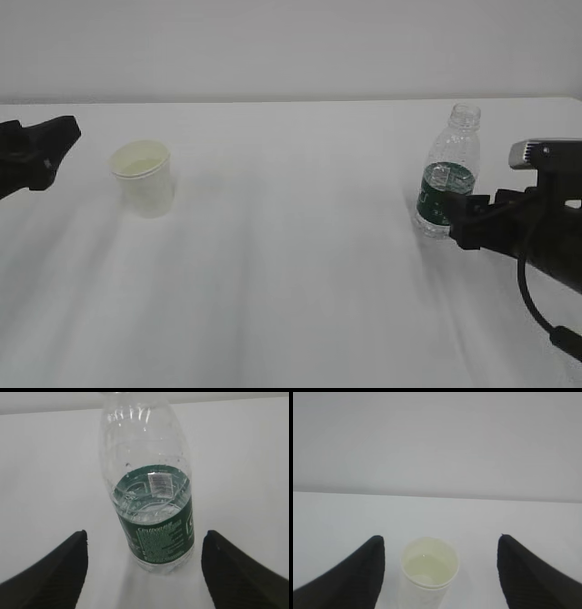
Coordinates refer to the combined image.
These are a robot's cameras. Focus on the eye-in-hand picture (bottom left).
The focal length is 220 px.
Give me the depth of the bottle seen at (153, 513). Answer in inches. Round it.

6 in

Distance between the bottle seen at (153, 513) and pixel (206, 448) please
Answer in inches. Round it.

8 in

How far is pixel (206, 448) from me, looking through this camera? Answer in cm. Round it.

32 cm

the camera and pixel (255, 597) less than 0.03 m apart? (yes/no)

no

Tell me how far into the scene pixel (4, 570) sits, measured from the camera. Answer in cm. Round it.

23 cm

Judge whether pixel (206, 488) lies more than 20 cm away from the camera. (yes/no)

yes

